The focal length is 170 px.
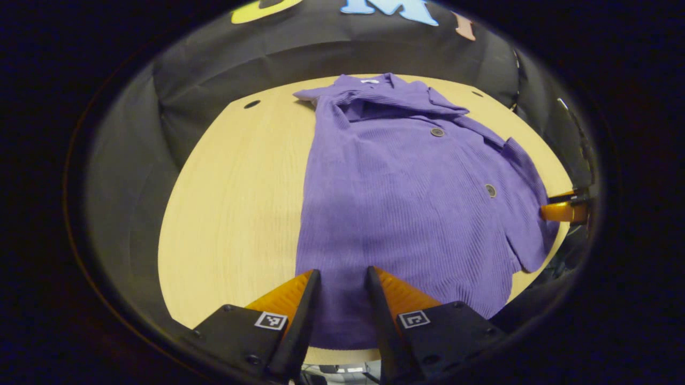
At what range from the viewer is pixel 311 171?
197 millimetres

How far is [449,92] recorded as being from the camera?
37.6 cm

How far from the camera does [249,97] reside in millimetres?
478

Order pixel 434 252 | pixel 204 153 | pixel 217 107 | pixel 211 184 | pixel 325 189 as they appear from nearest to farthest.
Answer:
pixel 434 252
pixel 325 189
pixel 211 184
pixel 204 153
pixel 217 107

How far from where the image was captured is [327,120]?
231 mm

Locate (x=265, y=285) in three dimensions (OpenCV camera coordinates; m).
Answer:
(-0.075, 0.099, 0.134)

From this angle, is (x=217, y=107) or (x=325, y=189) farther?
(x=217, y=107)

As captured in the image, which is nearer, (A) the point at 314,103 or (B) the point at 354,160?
(B) the point at 354,160

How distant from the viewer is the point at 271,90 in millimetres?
474

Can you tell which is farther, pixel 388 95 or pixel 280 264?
pixel 388 95

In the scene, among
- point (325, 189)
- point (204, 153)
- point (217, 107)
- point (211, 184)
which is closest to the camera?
point (325, 189)

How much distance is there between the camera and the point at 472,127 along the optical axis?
226 millimetres

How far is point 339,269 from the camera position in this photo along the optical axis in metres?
0.135

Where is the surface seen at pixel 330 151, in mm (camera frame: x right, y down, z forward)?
(-15, -64, 207)

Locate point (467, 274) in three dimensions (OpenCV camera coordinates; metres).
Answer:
(0.121, 0.085, 0.115)

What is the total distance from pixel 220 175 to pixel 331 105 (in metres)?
0.223

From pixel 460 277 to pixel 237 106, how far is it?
2.411ft

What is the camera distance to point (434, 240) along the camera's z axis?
0.143 meters

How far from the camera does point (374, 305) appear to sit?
0.274 feet

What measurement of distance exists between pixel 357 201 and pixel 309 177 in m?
0.065

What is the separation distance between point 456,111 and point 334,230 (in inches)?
12.88

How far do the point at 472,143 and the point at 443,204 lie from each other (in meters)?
0.162

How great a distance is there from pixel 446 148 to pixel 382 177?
122 mm
